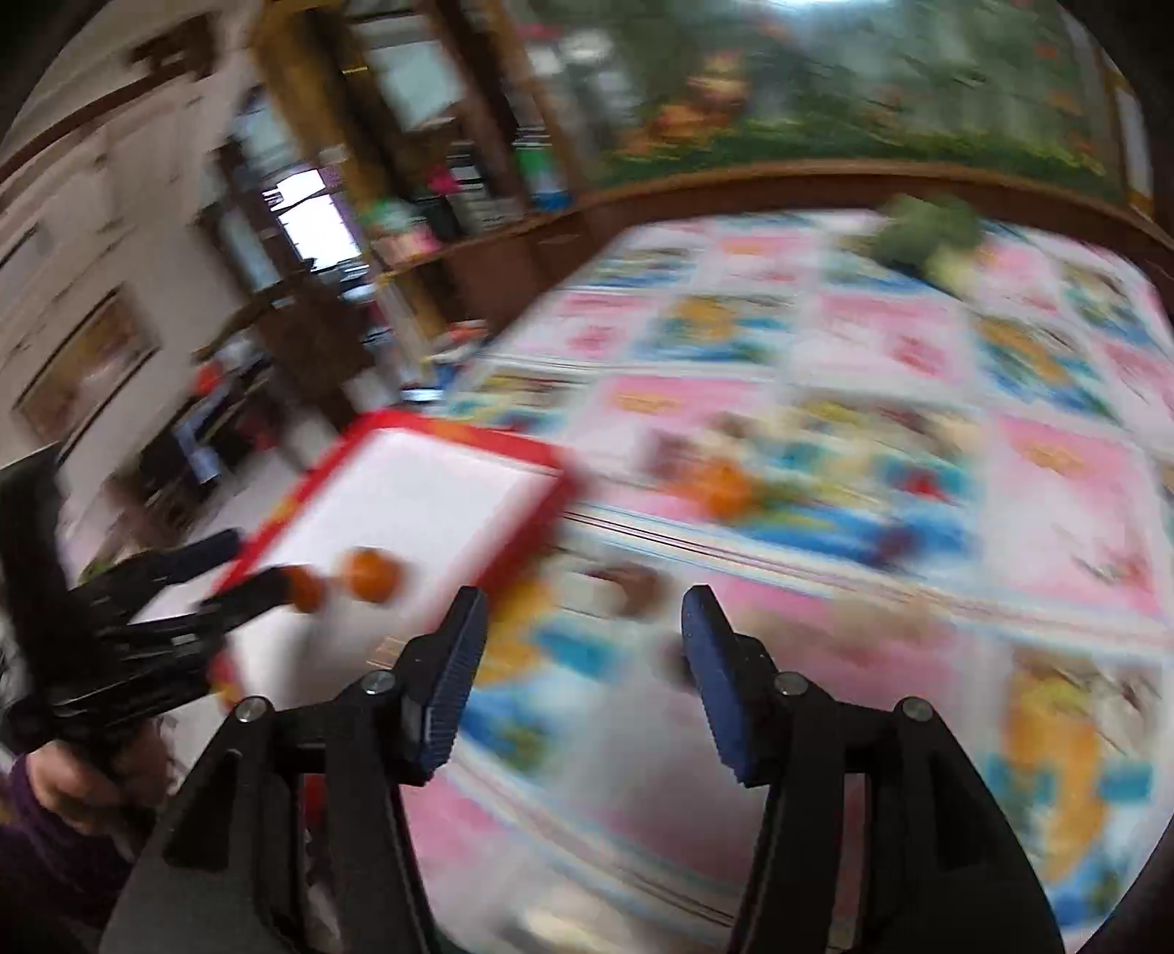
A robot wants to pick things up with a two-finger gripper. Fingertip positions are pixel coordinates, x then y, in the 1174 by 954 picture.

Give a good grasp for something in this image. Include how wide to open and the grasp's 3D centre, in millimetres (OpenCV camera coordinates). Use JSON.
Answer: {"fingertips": [[352, 619], [409, 553]], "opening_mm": 55, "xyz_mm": [-121, 61, 247]}

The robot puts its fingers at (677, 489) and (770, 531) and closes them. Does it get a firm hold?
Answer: Yes

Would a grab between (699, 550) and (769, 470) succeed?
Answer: Yes

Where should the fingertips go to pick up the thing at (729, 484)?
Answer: [[681, 511], [777, 493]]

